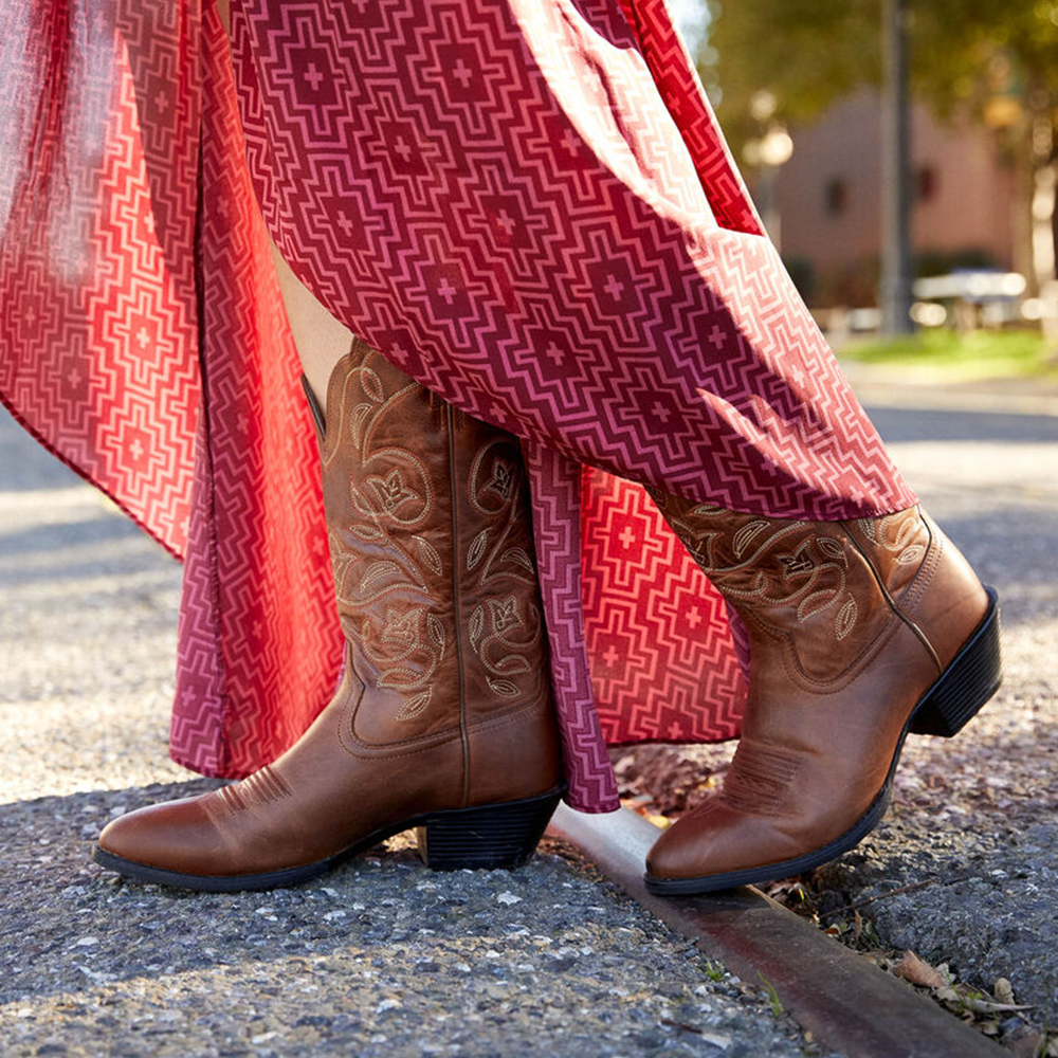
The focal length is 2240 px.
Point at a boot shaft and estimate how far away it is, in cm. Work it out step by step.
Location: (427, 555)
Endpoints: (358, 340), (466, 727)
Size in pixels = sqrt((466 - 358)^2 + (727 - 340)^2) = 402 px
Real size ≈ 25.1 cm
Distance = focal length * real size / size in pixels = 2240 * 25.1 / 402 = 139.9 cm
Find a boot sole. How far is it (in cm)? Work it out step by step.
Location: (432, 835)
Endpoints: (98, 863), (546, 825)
Size in pixels = sqrt((546 - 98)^2 + (863 - 825)^2) = 450 px
Real size ≈ 28.5 cm
Distance = focal length * real size / size in pixels = 2240 * 28.5 / 450 = 141.9 cm
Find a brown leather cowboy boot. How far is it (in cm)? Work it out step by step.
Location: (403, 666)
Endpoints: (310, 877), (484, 424)
Size in pixels = sqrt((484 - 310)^2 + (877 - 424)^2) = 485 px
Real size ≈ 30.3 cm
Distance = focal length * real size / size in pixels = 2240 * 30.3 / 485 = 139.9 cm
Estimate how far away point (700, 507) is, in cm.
135.6
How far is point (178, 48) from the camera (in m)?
1.51
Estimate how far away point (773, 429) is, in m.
1.33
